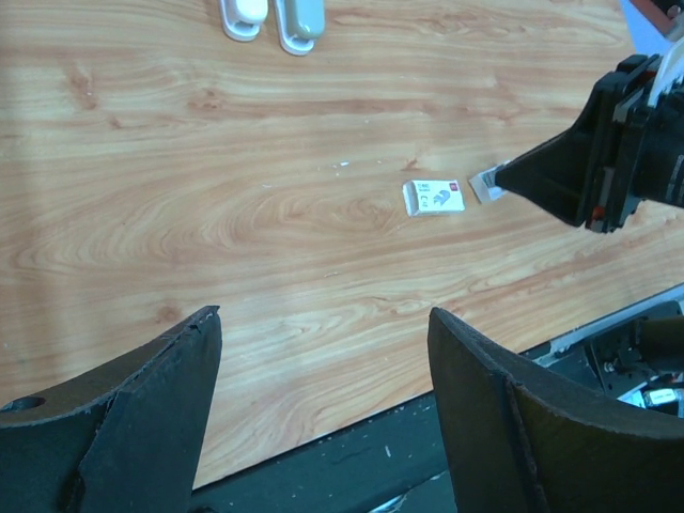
Input: Estimate how far from the lens the point at (6, 292) is. Use millimetres. Answer in a sentence.
Output: It's 270 mm away.
Input: Of the two, the point at (502, 76) and the point at (86, 70), which one is farther back? Answer in a sentence.
Output: The point at (502, 76) is deeper.
Input: The point at (560, 84) or the point at (665, 361), which one's closer? Answer in a sentence.
Output: The point at (665, 361) is nearer the lens.
Input: Let me know the depth of the point at (313, 370). Use millimetres. Tell me briefly.
Output: Approximately 354 mm.
Input: Say the depth of the point at (204, 314). Use millimetres. Tell me briefly.
Output: Maybe 133 mm.
